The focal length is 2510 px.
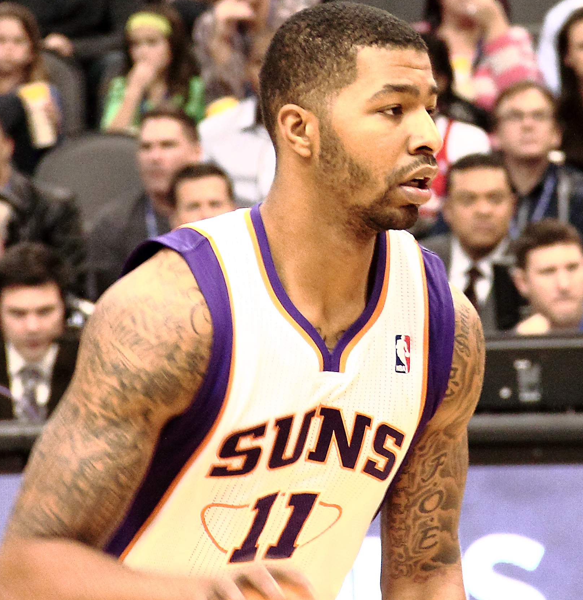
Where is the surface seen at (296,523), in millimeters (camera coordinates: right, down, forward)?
(10, 420, 4719)

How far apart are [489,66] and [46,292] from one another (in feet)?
17.4

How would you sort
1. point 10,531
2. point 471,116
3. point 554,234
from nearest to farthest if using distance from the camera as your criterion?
point 10,531, point 554,234, point 471,116

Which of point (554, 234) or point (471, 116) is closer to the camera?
point (554, 234)

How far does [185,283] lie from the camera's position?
4.41 meters

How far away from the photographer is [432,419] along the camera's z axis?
4.94 metres

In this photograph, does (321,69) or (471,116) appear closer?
(321,69)

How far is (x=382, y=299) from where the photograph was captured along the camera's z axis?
15.8 ft

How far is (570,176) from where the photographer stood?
13086 millimetres

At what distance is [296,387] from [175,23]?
11.2 meters

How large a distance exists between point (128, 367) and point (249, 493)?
0.52 m

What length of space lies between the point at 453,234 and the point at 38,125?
4.54 m

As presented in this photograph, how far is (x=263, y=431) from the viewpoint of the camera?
453cm

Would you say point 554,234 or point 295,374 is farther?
point 554,234

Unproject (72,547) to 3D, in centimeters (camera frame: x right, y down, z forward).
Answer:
(-36, 41, 411)

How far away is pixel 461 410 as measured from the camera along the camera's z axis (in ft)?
16.2

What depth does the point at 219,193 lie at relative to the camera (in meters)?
12.1

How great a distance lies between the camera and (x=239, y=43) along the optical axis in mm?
15594

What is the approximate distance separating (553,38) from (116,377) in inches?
445

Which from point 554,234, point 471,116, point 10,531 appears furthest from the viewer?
point 471,116

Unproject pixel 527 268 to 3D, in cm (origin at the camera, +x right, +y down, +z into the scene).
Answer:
(98, -13, 1045)

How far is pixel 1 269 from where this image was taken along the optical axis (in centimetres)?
1048

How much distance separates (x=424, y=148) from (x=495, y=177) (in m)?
7.55
